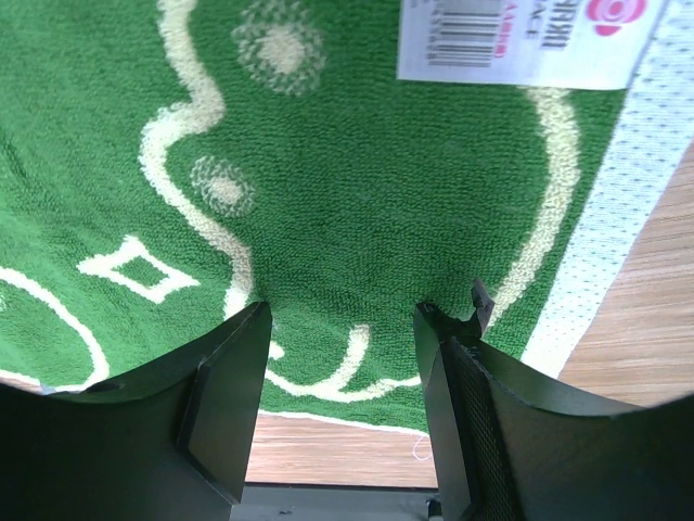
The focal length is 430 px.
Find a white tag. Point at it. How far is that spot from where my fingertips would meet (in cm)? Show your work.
Where the fingertips would meet: pixel (340, 311), depth ≈ 14.9 cm
White tag: pixel (572, 43), depth ≈ 8.6 cm
Ahead = object depth - fingertip depth = 8.6 - 14.9 = -6.3 cm
Right of the fingertips ≈ 4.9 cm
Down from the fingertips ≈ -6.2 cm
Total distance = √(ahead² + right² + down²) = √((-6.3)² + 4.9² + (-6.2)²) = 10.1 cm
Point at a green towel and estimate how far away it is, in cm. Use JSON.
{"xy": [210, 156], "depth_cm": 11.8}
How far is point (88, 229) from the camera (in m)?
0.146
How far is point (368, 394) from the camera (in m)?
0.193
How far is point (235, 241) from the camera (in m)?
0.140
